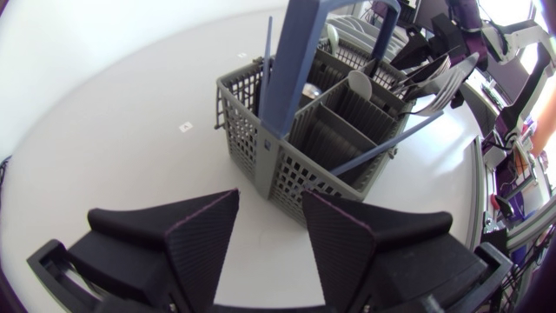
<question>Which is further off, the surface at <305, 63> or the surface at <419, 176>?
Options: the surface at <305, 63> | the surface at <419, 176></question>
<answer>the surface at <419, 176></answer>
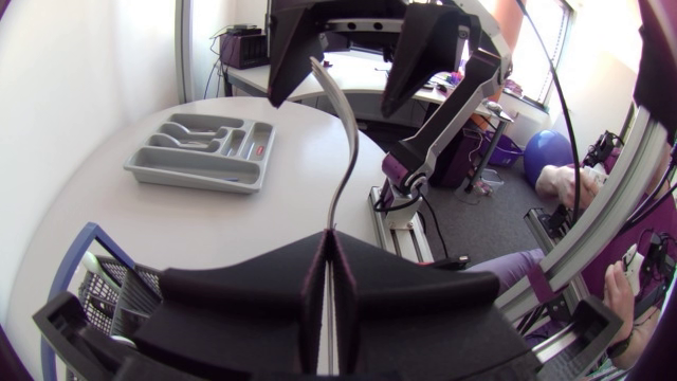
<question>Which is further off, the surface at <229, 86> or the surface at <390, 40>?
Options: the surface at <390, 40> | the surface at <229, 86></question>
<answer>the surface at <229, 86></answer>
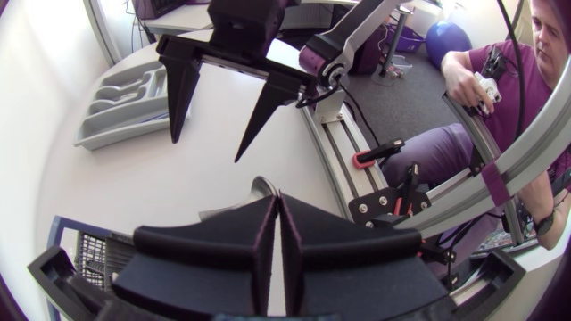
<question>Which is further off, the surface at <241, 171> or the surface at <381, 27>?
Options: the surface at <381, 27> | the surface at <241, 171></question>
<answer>the surface at <381, 27></answer>
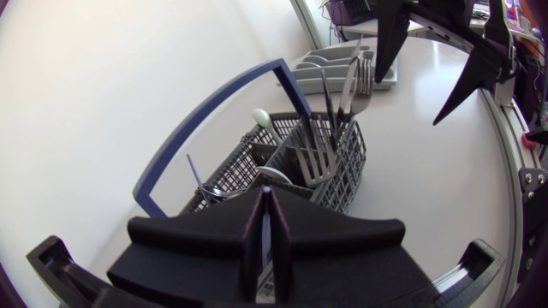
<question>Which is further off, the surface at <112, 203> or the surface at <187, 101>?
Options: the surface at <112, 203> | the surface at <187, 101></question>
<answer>the surface at <187, 101></answer>
